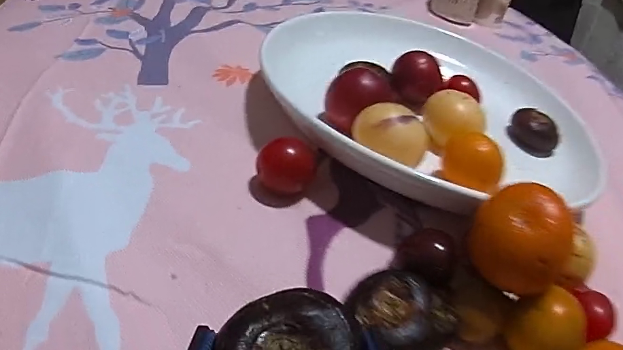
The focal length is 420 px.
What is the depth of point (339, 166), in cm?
23.2
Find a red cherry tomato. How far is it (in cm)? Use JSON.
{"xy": [283, 166], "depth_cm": 20.0}
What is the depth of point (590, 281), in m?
0.200
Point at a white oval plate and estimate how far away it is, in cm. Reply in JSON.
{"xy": [305, 49], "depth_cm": 29.8}
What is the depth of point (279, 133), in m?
0.250
